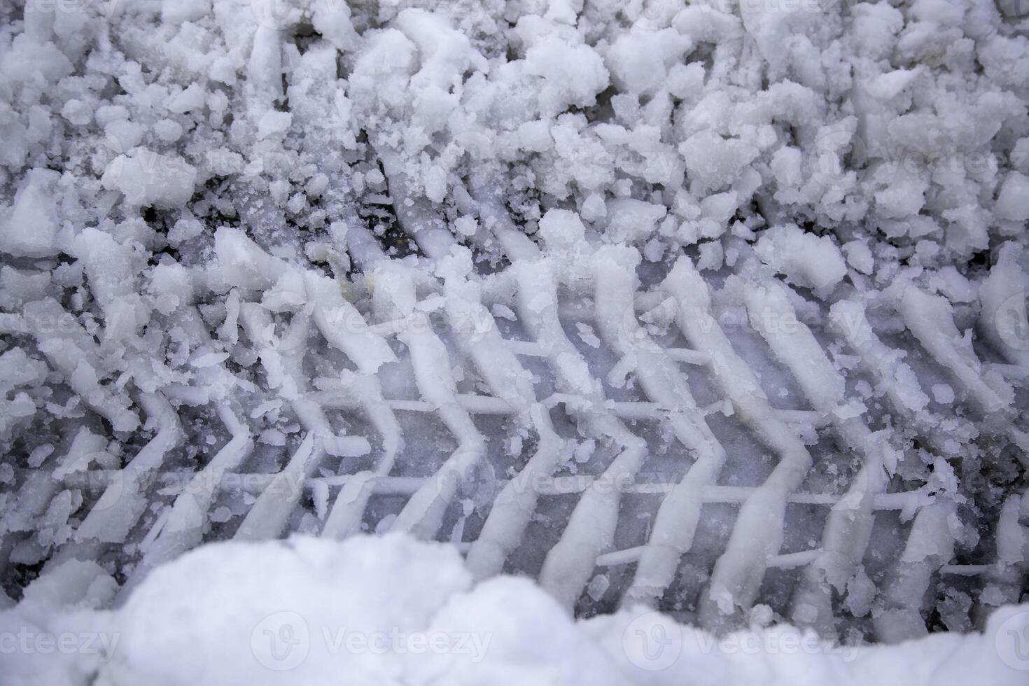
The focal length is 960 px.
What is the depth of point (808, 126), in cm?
51.8
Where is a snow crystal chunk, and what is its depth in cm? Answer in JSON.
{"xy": [150, 178], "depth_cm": 47.9}
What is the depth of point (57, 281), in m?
0.459
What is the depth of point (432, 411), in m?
0.455
